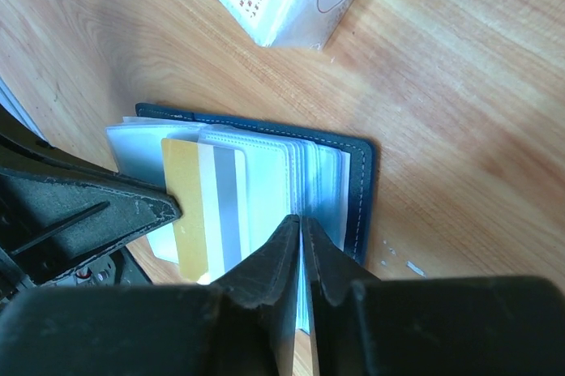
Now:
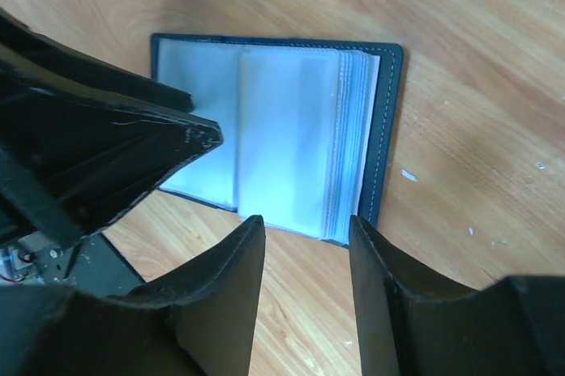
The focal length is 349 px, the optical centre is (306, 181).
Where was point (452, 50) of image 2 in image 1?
[466, 124]
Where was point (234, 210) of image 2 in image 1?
hidden
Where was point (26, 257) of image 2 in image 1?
[84, 273]
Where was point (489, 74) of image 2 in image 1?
[518, 160]
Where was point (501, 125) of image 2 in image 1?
[536, 229]
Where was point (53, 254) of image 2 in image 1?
[99, 276]
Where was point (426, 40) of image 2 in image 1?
[431, 107]
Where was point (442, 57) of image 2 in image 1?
[452, 131]
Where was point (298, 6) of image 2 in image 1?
[278, 56]
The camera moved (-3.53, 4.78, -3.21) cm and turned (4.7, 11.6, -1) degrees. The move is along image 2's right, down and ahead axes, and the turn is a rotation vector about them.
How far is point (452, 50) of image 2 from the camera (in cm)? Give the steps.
Same point in image 1: (466, 124)
Lens distortion: small
Without the rotation = (466, 124) rotated by (-4.7, -11.6, 1) degrees = (386, 158)
Parallax in y = 158 − 50 = 108 px
Pixels from centre = 158 − 181 = -23 px
Depth = (focal length × move down − pixels from centre × move ahead) ÷ parallax = (349 × 4.78 − (-23) × (-3.21)) ÷ 108 = (1668.22 − 73.83) ÷ 108 = 1594.39 ÷ 108 = 14.8 cm
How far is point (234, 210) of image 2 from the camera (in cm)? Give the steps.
Same point in image 1: hidden, so can't triangulate
Depth by eye ≈ 22.1 cm
